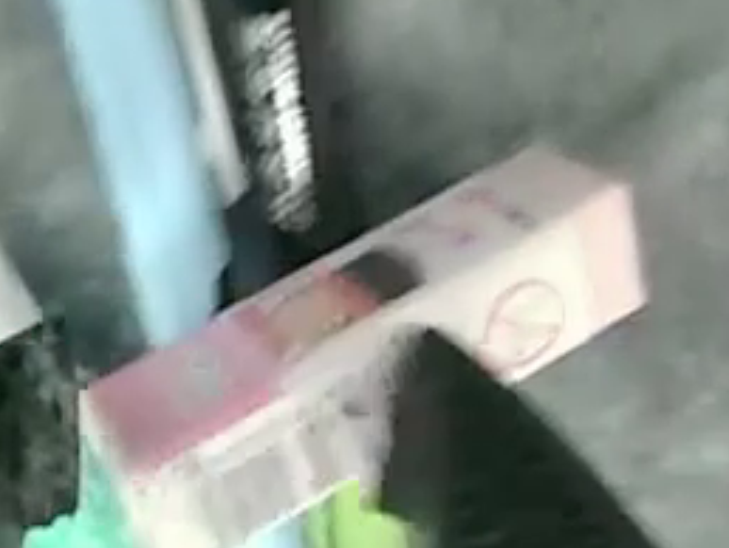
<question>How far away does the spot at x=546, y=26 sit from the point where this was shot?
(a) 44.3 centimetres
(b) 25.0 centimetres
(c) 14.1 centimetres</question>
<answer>(c)</answer>
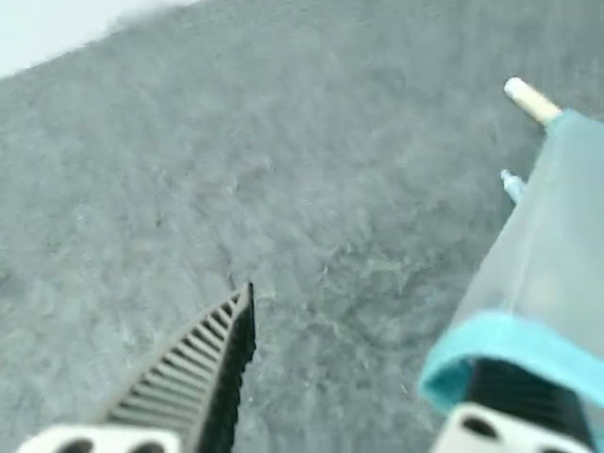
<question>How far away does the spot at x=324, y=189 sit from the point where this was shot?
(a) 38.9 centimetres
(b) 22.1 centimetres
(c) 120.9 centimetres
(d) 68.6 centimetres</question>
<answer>(b)</answer>
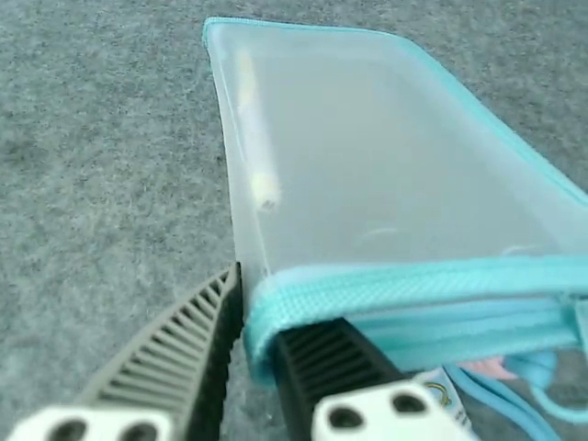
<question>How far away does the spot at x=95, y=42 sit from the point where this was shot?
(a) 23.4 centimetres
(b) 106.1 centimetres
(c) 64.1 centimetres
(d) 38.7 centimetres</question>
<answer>(a)</answer>
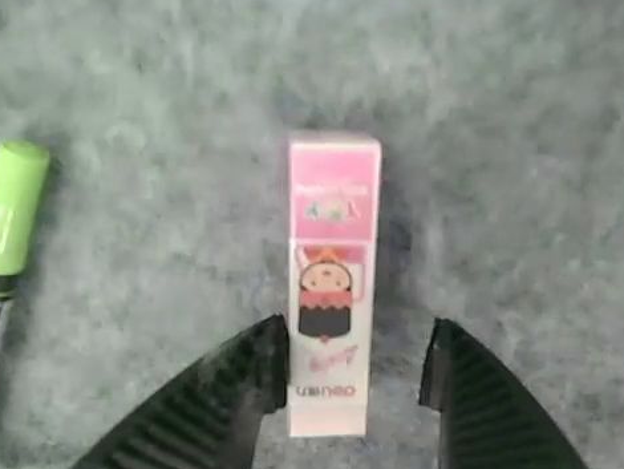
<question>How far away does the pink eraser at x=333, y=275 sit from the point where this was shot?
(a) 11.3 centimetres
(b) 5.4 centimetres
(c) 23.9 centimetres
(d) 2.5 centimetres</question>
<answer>(a)</answer>
